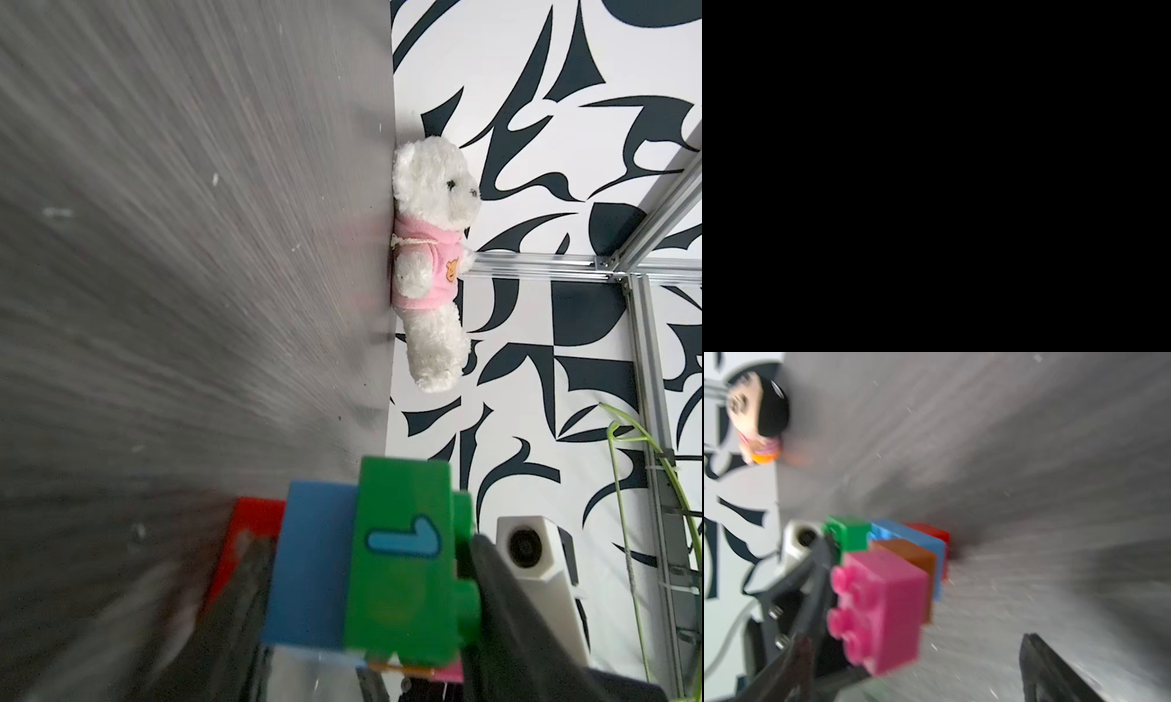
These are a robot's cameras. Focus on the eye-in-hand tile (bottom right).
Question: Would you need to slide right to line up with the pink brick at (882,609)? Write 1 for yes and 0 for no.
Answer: 0

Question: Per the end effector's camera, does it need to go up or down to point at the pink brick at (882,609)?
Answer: Up.

